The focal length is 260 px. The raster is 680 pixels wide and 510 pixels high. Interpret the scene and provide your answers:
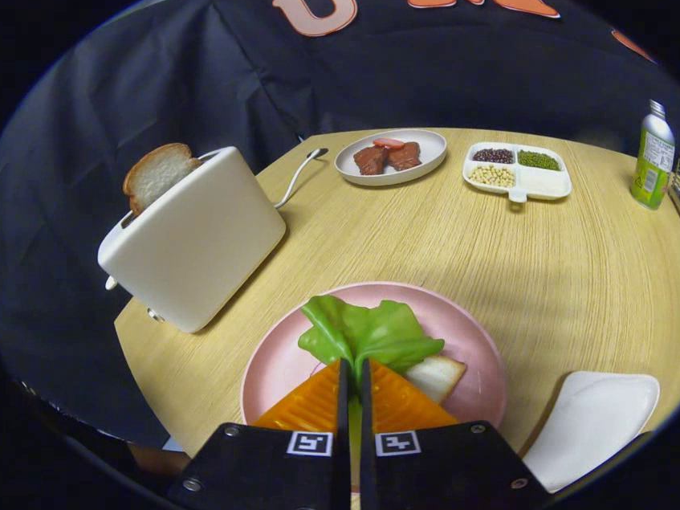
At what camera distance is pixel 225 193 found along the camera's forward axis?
0.890 feet

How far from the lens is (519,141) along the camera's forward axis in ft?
1.225

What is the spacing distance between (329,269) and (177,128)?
89.9cm

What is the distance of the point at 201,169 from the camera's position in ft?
0.801

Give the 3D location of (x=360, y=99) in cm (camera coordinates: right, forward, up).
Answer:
(5.6, 72.2, 58.8)

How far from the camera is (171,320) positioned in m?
0.263

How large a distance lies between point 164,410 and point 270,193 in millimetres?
490

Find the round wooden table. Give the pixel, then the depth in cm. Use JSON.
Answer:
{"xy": [558, 279], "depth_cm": 18.7}

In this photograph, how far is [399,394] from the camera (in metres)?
0.099

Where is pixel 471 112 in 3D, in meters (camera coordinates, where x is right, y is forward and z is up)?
(0.326, 0.513, 0.417)

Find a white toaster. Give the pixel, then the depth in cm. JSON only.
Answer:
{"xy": [197, 238], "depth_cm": 25.9}

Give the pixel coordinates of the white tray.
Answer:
[590, 423]

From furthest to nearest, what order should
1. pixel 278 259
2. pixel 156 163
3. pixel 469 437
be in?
pixel 278 259 > pixel 156 163 > pixel 469 437

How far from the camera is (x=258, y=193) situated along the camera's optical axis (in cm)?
31.3

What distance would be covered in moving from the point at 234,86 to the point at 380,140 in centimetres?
78.1

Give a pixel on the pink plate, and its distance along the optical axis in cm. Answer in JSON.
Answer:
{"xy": [478, 359], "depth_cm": 15.9}

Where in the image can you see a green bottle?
[653, 158]

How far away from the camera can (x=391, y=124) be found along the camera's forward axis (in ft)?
2.394

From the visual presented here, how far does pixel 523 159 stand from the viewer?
0.999ft

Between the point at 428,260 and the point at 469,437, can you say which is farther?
the point at 428,260

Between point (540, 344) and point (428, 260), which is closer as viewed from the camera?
point (540, 344)

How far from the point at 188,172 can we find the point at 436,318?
306mm

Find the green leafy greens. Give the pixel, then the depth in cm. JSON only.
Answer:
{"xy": [365, 333], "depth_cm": 15.7}
